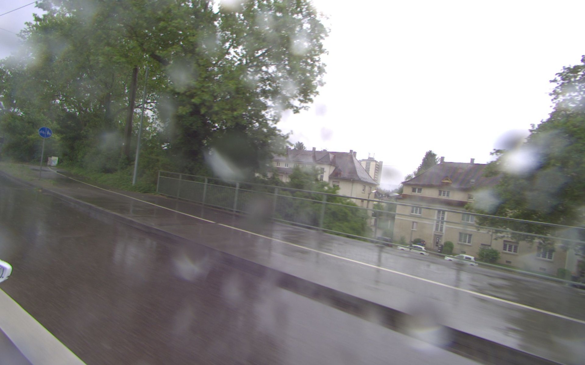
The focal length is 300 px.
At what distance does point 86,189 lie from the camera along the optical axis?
14974 millimetres

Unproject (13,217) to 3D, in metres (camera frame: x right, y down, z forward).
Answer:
(-6.70, 0.63, 7.19)

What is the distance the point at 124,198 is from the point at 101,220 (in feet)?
16.0

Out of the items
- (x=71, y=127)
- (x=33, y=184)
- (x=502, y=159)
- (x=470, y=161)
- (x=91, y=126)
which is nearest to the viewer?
(x=33, y=184)

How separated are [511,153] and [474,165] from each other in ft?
97.3

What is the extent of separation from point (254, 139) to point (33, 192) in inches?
389

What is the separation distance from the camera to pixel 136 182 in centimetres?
1753

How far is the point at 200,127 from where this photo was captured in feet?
46.7

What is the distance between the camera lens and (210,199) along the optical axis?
45.2ft

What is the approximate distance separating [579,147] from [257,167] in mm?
19960

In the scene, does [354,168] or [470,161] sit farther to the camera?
[354,168]

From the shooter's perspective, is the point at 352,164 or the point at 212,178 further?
the point at 352,164

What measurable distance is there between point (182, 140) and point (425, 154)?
244ft

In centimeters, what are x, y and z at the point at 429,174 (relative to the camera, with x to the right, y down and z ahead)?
(2360, -268, 5242)

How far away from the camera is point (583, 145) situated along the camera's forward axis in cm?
1879

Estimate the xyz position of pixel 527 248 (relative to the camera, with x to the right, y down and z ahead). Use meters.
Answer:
(32.72, 7.84, 42.05)

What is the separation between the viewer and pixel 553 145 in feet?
74.1

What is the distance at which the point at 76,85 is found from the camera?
21.5 metres

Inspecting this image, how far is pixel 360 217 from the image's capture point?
15276 millimetres

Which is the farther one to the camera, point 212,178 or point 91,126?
point 91,126

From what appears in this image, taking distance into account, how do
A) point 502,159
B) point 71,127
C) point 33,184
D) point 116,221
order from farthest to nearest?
point 71,127 → point 502,159 → point 33,184 → point 116,221

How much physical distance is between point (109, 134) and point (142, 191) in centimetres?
1029

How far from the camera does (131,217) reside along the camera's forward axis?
877 cm
